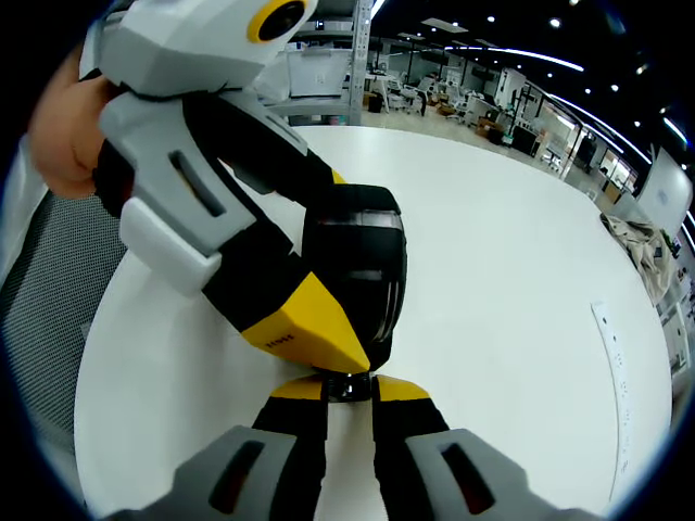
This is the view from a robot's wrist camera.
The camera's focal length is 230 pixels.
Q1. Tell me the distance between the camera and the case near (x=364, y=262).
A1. 8.6 cm

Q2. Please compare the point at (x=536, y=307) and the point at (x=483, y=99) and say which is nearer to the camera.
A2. The point at (x=536, y=307)

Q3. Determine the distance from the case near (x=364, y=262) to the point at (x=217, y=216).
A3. 5.3 cm

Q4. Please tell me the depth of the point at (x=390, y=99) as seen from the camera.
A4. 329.1 cm

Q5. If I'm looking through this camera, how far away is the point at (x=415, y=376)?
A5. 12.9 cm

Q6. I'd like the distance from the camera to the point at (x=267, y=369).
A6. 12.6 cm

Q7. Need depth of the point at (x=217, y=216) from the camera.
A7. 5.3 cm

